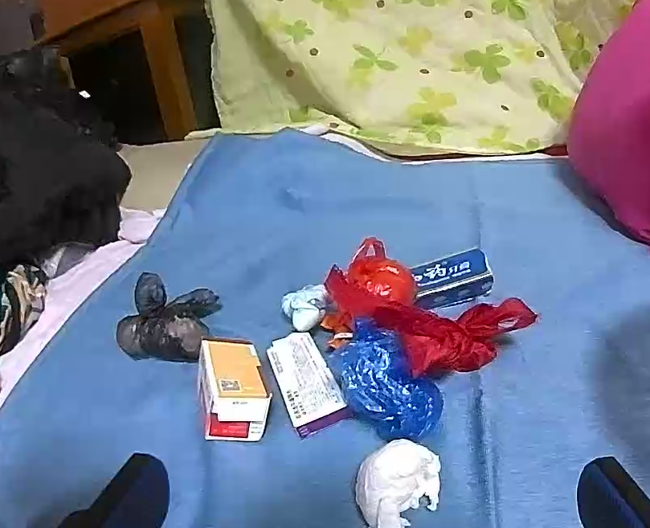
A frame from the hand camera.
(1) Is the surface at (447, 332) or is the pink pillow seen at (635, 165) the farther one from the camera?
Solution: the pink pillow seen at (635, 165)
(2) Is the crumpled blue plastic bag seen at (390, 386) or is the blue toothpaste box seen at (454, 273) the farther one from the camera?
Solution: the blue toothpaste box
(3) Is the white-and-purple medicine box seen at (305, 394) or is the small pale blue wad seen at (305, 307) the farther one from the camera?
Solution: the small pale blue wad
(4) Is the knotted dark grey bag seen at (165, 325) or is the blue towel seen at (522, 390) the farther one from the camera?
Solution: the knotted dark grey bag
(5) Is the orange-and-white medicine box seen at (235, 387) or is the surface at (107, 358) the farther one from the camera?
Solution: the surface at (107, 358)
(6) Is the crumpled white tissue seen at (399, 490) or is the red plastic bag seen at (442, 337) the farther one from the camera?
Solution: the red plastic bag
